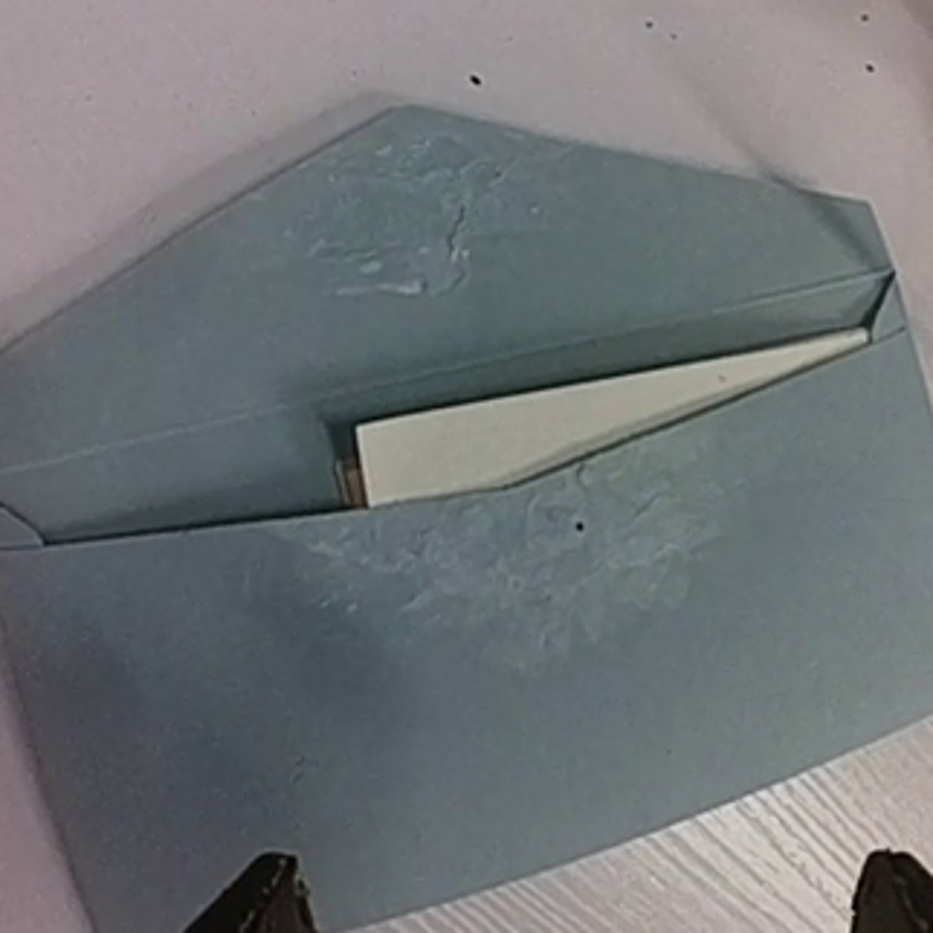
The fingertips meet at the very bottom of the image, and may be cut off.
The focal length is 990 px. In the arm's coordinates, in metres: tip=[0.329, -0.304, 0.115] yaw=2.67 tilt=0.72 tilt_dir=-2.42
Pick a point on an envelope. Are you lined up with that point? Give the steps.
Envelope: at (436, 699)
Where the gripper would land if lowered vertically: (436, 762)
Offset right in the image ≈ 0.000 m
Offset up in the image ≈ 0.013 m
Image right, in the arm's axes = (cos(yaw), sin(yaw)) = (cos(2.67), sin(2.67)) = (-0.891, 0.454)
Image up, in the arm's axes = (-sin(yaw), cos(yaw)) = (-0.454, -0.891)
Move = offset right × image right + offset up × image up = 0.000 × (-0.891, 0.454) + 0.013 × (-0.454, -0.891) = (-0.006, -0.012) m
New position = tip + move = (0.329, -0.304) + (-0.006, -0.012) = (0.323, -0.316) m
Length of the move = √((-0.006)² + (-0.012)²) = 0.013 m
Lined up (within 0.02 m)? 0.013 < 0.02, so yes
